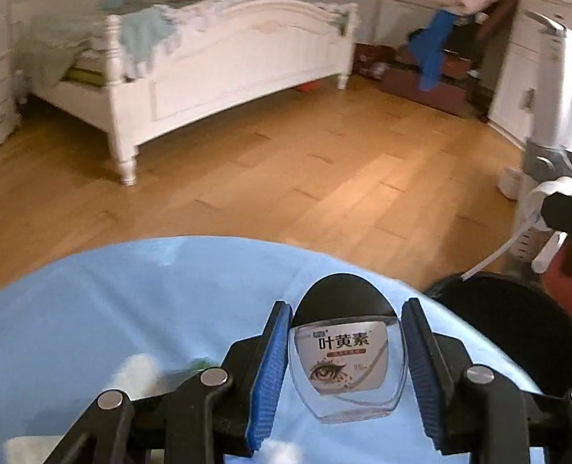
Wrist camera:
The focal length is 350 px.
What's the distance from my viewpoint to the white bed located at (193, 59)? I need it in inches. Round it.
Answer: roughly 55 inches
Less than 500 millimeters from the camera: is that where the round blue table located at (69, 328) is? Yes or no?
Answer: yes
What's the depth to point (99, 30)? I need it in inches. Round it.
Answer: roughly 51 inches
